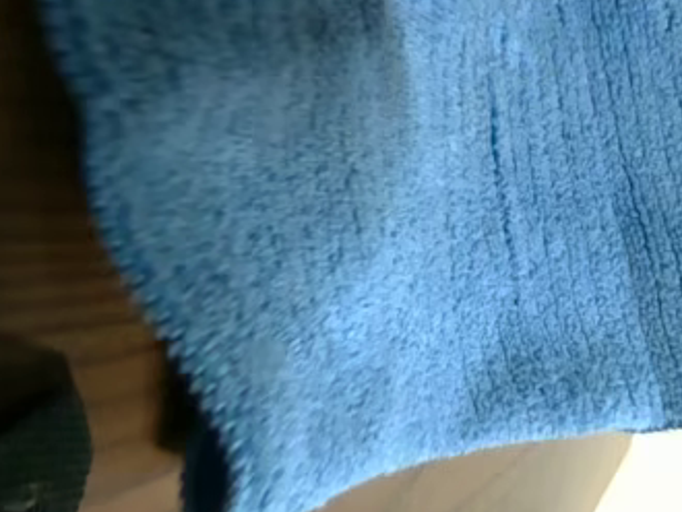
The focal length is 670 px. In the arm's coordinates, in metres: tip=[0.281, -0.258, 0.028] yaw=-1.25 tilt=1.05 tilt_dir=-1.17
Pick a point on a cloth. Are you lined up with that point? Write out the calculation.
Cloth: pixel (505, 201)
Spot straight below the gripper: (243, 364)
Offset right in the image ≈ 0.102 m
Offset up in the image ≈ -0.008 m (as if seen from straight overhead; perspective puts the point's pixel above the landing spot)
Image right, in the arm's axes = (cos(yaw), sin(yaw)) = (cos(-1.25), sin(-1.25)) = (0.315, -0.949)
Image up, in the arm's axes = (-sin(yaw), cos(yaw)) = (0.949, 0.315)
Move = offset right × image right + offset up × image up = 0.102 × (0.315, -0.949) + (-0.008) × (0.949, 0.315) = (0.025, -0.099) m
Target = tip + move = (0.281, -0.258) + (0.025, -0.099) = (0.306, -0.357) m
Distance to move = √(0.025² + (-0.099)²) = 0.102 m
Lined up (within 0.02 m)? 0.102 ≥ 0.02, so no
